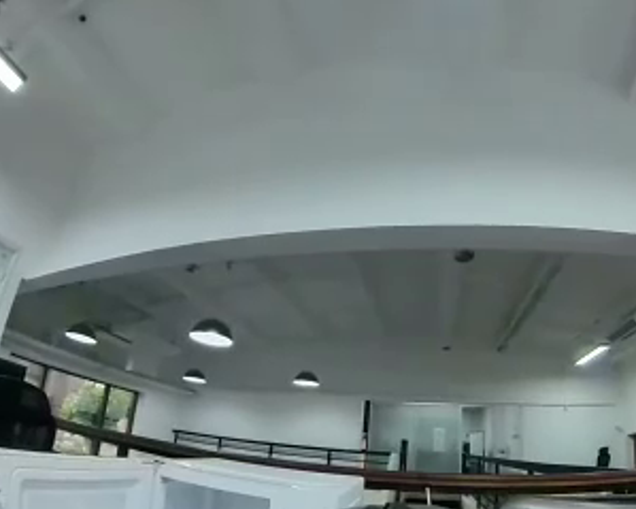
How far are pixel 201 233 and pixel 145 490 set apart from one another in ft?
5.563

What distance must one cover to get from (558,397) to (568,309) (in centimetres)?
183.0

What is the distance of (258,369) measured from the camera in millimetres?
5935

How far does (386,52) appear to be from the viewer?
7.974 ft

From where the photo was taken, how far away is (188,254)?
214.8cm

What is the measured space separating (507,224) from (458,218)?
0.803 feet

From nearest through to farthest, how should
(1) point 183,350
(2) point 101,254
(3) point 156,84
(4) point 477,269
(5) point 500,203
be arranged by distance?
(5) point 500,203 < (2) point 101,254 < (3) point 156,84 < (4) point 477,269 < (1) point 183,350

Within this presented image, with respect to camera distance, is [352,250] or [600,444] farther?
[600,444]

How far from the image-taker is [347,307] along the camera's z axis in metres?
4.607

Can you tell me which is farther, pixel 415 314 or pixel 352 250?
pixel 415 314

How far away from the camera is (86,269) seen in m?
2.524

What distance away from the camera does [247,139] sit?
2.454 metres

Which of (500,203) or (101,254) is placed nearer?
(500,203)

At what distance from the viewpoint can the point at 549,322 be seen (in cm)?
375.5

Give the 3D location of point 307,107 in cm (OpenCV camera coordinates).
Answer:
(-9.8, -109.2, 242.7)

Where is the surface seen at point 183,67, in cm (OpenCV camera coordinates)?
(-116.3, -163.4, 270.9)

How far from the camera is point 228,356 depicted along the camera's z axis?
6148 mm

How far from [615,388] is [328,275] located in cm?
523.5

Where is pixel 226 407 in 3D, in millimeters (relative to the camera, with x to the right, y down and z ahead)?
(-1915, 2930, 5883)

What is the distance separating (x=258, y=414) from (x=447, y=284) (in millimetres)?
4364

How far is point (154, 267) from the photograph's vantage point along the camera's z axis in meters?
2.338

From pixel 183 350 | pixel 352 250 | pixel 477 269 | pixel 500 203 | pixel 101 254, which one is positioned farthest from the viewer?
pixel 183 350

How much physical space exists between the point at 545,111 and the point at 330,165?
1.432 meters
